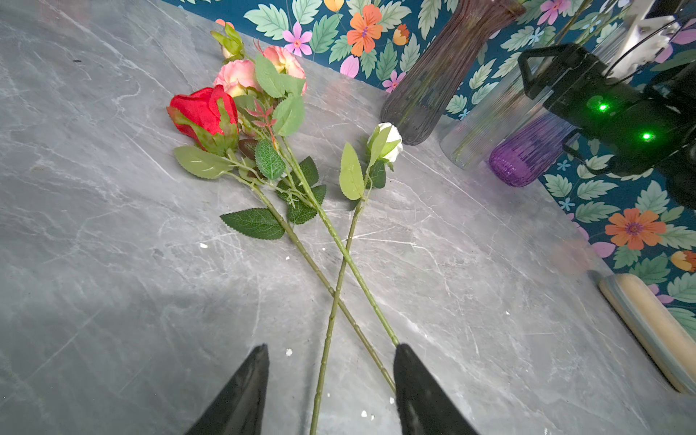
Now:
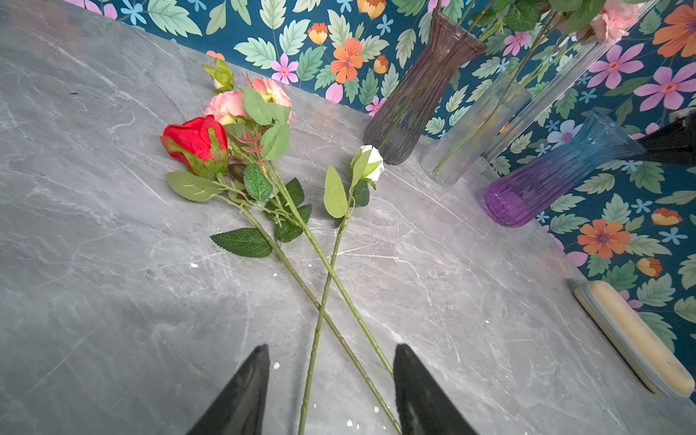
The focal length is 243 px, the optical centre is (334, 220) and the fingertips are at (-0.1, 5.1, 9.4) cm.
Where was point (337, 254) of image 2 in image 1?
[352, 238]
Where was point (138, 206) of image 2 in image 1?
[145, 182]
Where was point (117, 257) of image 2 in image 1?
[124, 235]
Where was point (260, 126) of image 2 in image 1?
[272, 99]
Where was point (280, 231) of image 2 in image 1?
[292, 213]
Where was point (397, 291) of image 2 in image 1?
[414, 279]
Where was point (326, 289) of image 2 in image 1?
[341, 275]
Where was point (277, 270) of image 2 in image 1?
[289, 254]
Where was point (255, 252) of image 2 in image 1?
[266, 233]
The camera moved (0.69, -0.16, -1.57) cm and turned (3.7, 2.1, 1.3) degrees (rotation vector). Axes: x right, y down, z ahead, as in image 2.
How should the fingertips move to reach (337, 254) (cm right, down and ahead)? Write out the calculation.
Same point in image 1: (352, 238)
Lens distortion: small
Without the rotation = (352, 238) rotated by (-3.7, -2.1, -1.3) degrees = (344, 254)
Parallax in x = 344 − 337 = 7 px, too small to triangulate
Depth ≈ 25.9 cm
Right of the camera ≈ 0.3 cm
Down from the camera ≈ 3.4 cm
Offset = (right, down, depth) − fingertips = (0.3, 3.4, 25.9) − (-0.1, 5.1, 9.4) = (0.4, -1.7, 16.5) cm
Between the fingers? no
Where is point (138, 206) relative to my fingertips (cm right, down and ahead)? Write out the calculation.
Same point in image 1: (145, 182)
Lens distortion: small
Without the rotation = (145, 182) rotated by (-3.7, -2.1, -1.3) degrees = (131, 202)
Parallax in x = 131 − 138 = -7 px, too small to triangulate
Depth ≈ 21.8 cm
Right of the camera = (x − centre x) × depth / focal length = (138 − 334) × 21.8 / 243 = -17.6 cm
Down from the camera = (y − centre y) × depth / focal length = (206 − 220) × 21.8 / 243 = -1.3 cm
Offset = (right, down, depth) − fingertips = (-17.6, -1.3, 21.8) − (-0.1, 5.1, 9.4) = (-17.5, -6.4, 12.4) cm
Between the fingers? no
